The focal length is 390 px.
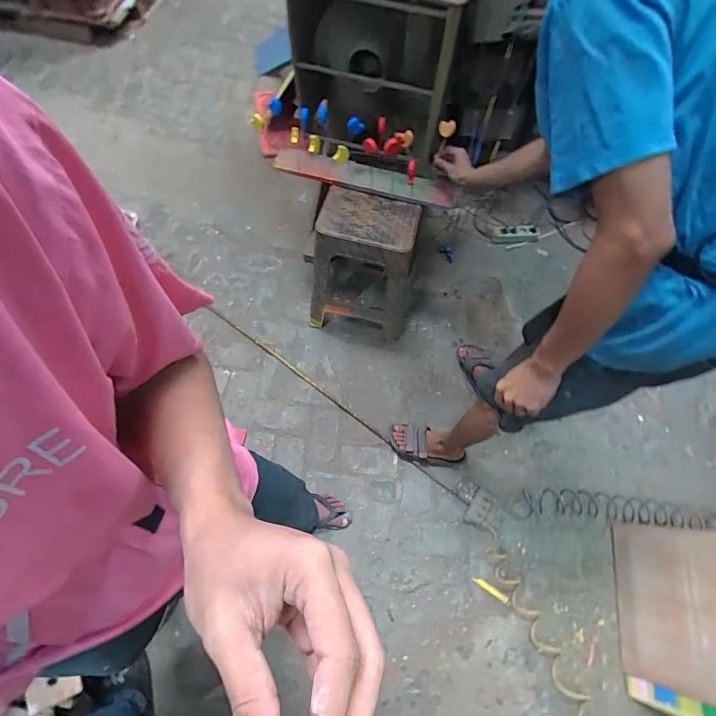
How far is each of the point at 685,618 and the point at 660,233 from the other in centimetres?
115.5

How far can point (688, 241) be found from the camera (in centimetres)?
49.7

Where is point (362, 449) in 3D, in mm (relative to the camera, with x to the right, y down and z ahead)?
(16, 319, 1358)

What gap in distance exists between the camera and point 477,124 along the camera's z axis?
5.782ft

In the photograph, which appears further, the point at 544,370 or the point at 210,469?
the point at 544,370

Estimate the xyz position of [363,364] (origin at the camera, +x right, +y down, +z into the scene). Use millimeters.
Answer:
(21, 28, 1497)

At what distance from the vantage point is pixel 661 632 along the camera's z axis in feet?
3.466

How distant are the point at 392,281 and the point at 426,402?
461 millimetres

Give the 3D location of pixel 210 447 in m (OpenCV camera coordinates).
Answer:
(-0.104, 0.064, 0.276)

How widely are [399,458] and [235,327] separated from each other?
804 mm

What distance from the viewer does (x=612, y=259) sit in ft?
1.627

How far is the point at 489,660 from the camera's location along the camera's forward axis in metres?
1.118

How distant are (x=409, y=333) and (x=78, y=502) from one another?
138.2 centimetres

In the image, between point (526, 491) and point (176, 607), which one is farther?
point (526, 491)

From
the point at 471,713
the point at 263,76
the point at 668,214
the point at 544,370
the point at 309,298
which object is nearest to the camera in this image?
the point at 668,214

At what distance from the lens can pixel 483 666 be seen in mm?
1114

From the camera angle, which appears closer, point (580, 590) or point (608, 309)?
point (608, 309)

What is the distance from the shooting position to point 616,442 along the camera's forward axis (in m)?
1.395

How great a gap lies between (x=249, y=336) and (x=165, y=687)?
1103 millimetres

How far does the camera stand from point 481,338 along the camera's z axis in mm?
1614

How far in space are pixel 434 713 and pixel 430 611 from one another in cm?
24.9

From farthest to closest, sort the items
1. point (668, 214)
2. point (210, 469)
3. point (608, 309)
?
point (608, 309) → point (668, 214) → point (210, 469)

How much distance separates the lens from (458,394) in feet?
4.724
